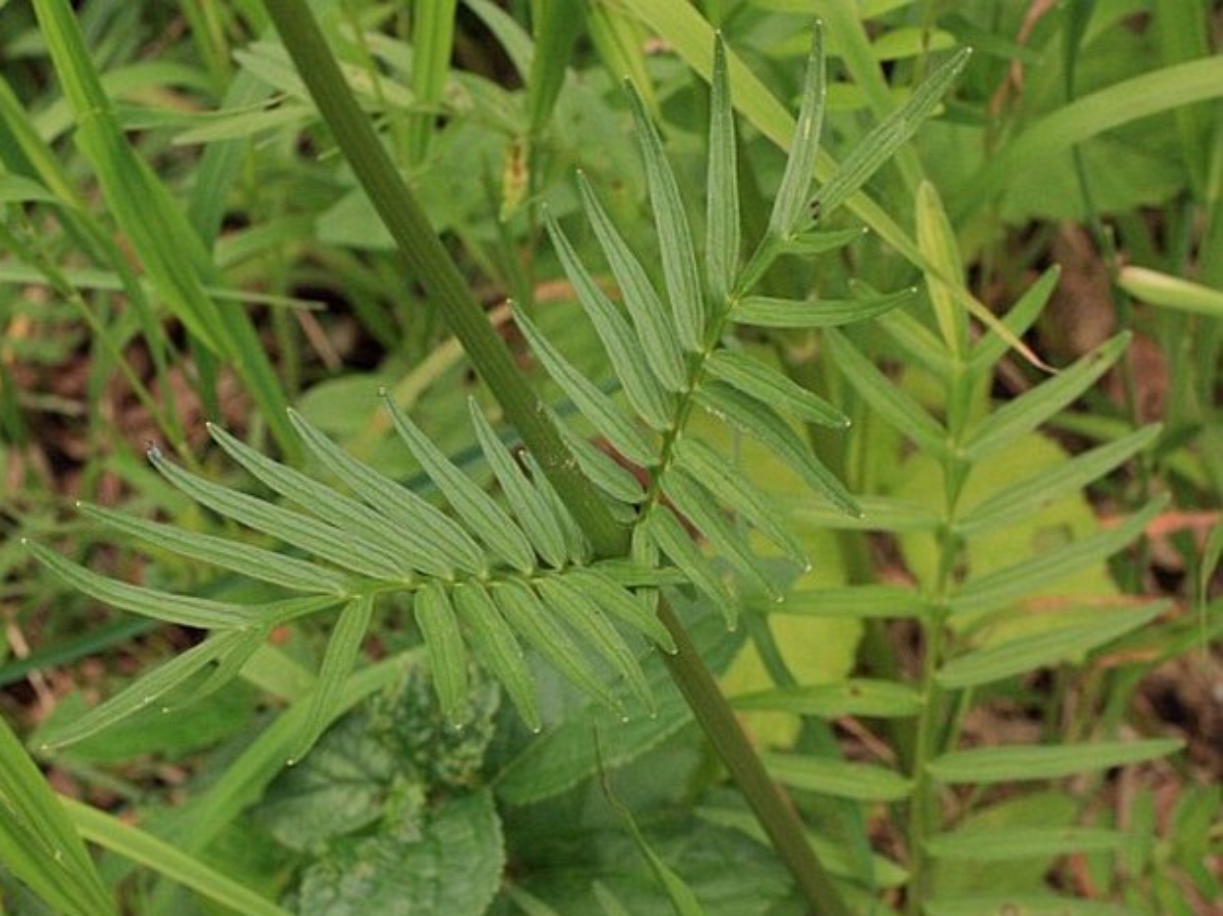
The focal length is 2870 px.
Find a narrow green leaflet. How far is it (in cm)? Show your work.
Position in the image: (671, 229)
Edges: (630, 83), (698, 348)
Apparent span = sqrt((698 - 630)^2 + (348 - 83)^2) = 274 px
Real span ≈ 4.7 cm
Distance = focal length * real span / apparent span = 2870 * 4.7 / 274 = 49.2 cm
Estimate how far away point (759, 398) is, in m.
0.50
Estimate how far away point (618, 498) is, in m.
0.51
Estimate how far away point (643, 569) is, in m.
0.50
